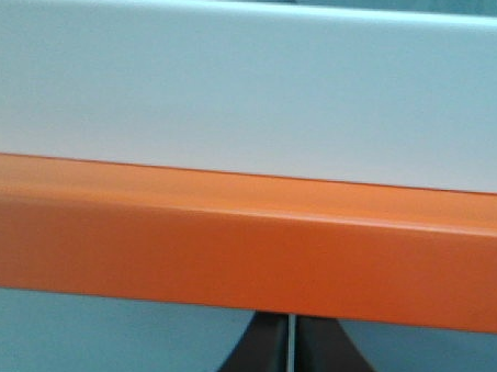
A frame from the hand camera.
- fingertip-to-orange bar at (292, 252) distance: 0.029m
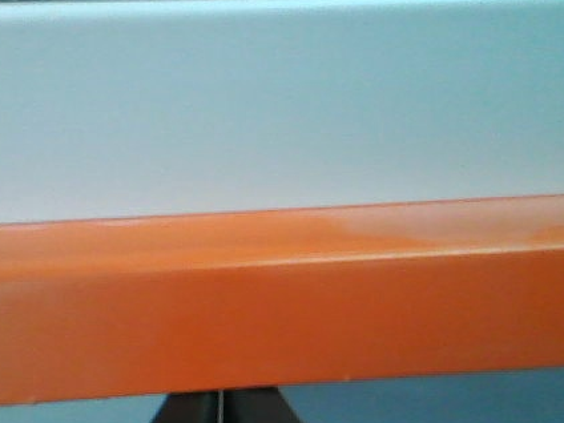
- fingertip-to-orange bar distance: 0.028m
